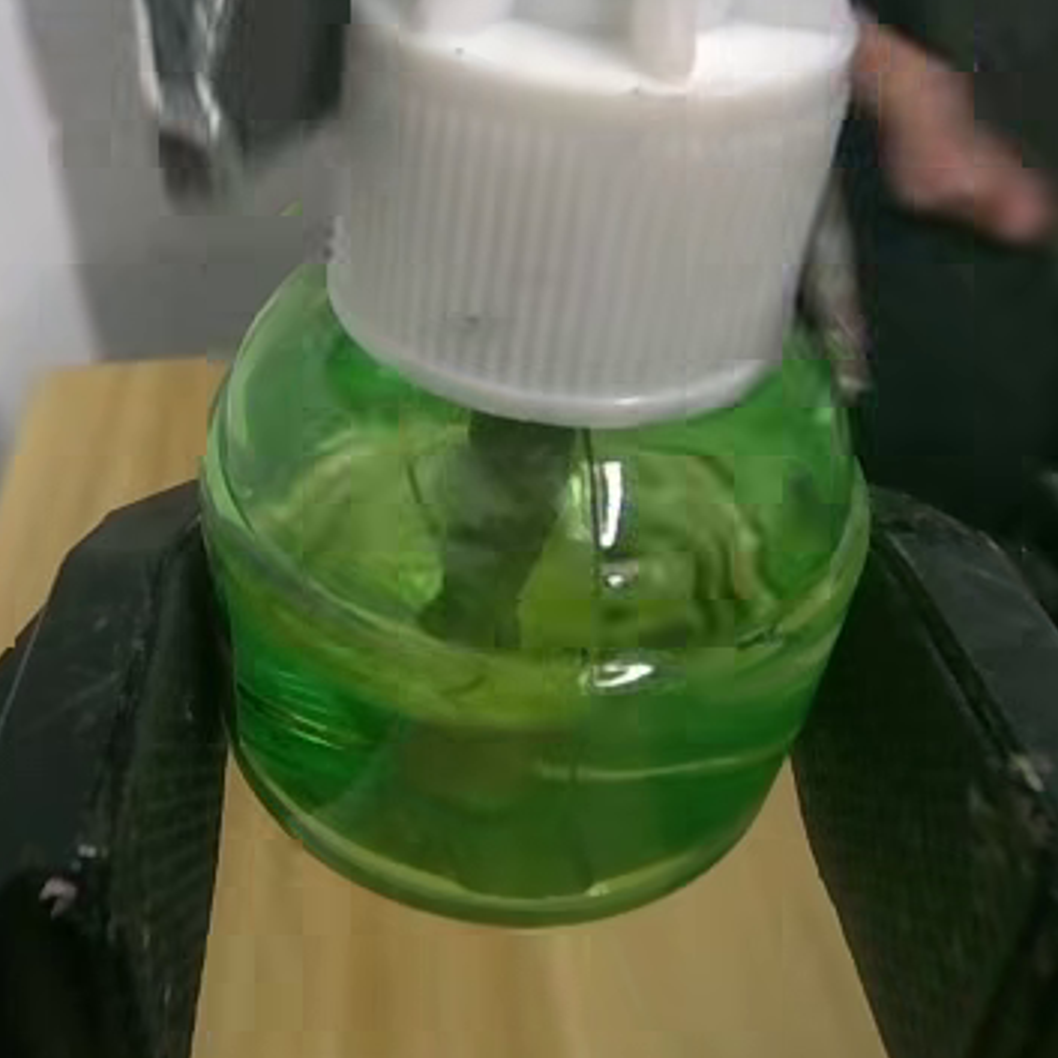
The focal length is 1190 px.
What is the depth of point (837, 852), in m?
0.077
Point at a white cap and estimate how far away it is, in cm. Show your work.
Pixel: (600, 40)
Opposite edges: (351, 36), (848, 66)
Apparent size = √((848 − 351)² + (66 − 36)²) = 498 px
Real size ≈ 2.4 cm
Depth = focal length × real size / apparent size = 1190 × 2.4 / 498 = 5.7 cm
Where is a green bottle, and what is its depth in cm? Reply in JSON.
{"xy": [534, 490], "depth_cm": 6.4}
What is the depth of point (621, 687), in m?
0.065
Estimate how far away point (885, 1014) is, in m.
0.072
